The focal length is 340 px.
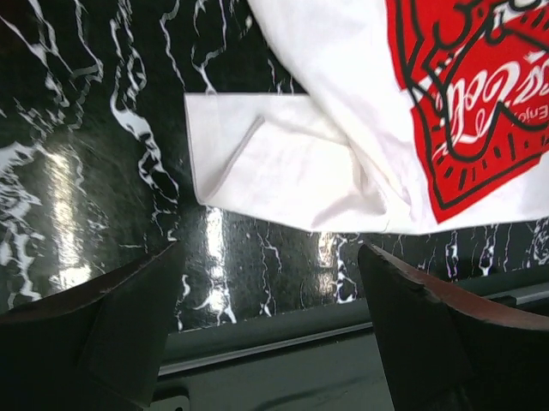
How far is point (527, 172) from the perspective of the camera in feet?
1.331

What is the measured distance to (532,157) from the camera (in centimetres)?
40.0

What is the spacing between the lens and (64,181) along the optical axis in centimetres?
23.6

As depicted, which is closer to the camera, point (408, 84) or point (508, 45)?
point (408, 84)

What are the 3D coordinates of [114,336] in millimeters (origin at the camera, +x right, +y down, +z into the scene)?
(-43, 34, 88)

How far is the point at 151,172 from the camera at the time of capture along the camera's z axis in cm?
25.7

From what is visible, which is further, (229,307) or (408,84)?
(408,84)

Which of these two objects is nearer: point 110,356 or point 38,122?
point 110,356

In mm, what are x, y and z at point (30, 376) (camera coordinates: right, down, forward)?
(-45, 31, 60)

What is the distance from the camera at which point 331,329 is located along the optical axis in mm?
350

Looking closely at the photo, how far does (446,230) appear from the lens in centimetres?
38.6

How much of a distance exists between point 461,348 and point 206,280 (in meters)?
0.242

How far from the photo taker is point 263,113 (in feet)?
0.923

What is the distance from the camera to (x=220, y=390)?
30.9cm

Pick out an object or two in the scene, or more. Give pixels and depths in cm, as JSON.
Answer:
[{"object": "folded sleeve", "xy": [283, 163], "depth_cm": 29.5}]

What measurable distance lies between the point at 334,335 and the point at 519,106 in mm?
324

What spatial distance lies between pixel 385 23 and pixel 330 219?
0.184 m

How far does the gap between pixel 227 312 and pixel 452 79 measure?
1.048 feet
